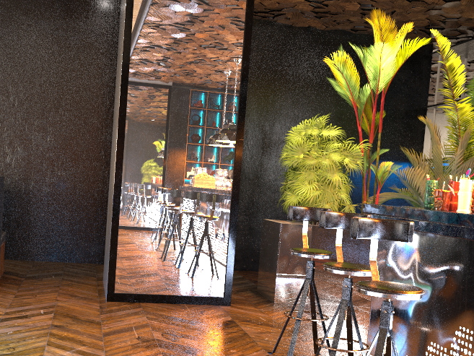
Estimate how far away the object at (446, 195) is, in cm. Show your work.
Endpoints: (450, 181), (450, 211)
Actual size ≈ 20.2 cm
Size in pixels = 211 - 181 = 30 px
Focal length ≈ 640 px
Distance = focal length · actual size / size in pixels = 640 · 20.2 / 30 = 430.9 cm
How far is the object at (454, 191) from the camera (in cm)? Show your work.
Endpoints: (451, 175), (451, 211)
Actual size ≈ 25.2 cm
Size in pixels = 211 - 175 = 36 px
Distance = focal length · actual size / size in pixels = 640 · 25.2 / 36 = 448.0 cm
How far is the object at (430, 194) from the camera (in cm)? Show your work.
Endpoints: (432, 179), (428, 209)
Actual size ≈ 20.6 cm
Size in pixels = √((432 - 428)² + (209 - 179)²) = 30 px
Distance = focal length · actual size / size in pixels = 640 · 20.6 / 30 = 439.5 cm
